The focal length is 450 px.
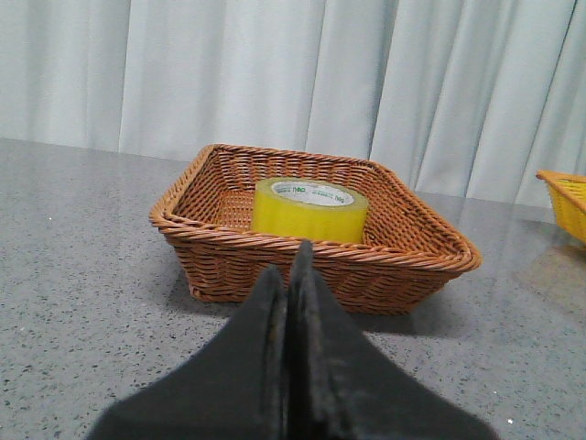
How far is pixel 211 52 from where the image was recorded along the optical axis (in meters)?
0.740

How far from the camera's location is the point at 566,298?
442 mm

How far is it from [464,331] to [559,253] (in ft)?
1.004

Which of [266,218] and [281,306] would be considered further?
[266,218]

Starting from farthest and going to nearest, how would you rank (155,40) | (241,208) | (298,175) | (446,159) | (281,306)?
(446,159) → (155,40) → (298,175) → (241,208) → (281,306)

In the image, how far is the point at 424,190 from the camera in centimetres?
82.2

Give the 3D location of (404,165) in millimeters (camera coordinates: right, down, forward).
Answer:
(197, -61, 802)

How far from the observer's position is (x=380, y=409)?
6.1 centimetres

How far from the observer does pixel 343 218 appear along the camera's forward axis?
396 millimetres

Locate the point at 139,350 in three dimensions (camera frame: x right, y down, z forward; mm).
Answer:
(-94, 92, 275)

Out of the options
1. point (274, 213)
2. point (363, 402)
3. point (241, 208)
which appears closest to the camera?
point (363, 402)

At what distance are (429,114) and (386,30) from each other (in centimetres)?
15.9

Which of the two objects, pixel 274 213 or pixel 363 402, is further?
pixel 274 213

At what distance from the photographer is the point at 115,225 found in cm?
46.3

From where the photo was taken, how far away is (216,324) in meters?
0.313

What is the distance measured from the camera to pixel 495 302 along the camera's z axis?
0.413 metres

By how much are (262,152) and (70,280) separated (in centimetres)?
32.3

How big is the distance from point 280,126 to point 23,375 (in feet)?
1.933

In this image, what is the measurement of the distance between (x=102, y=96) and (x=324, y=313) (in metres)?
0.763

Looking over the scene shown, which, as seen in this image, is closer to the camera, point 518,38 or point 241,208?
point 241,208

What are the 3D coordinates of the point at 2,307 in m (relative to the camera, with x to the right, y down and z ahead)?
(-0.193, 0.071, 0.300)

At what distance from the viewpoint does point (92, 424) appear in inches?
8.53

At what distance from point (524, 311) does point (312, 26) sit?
1.730ft
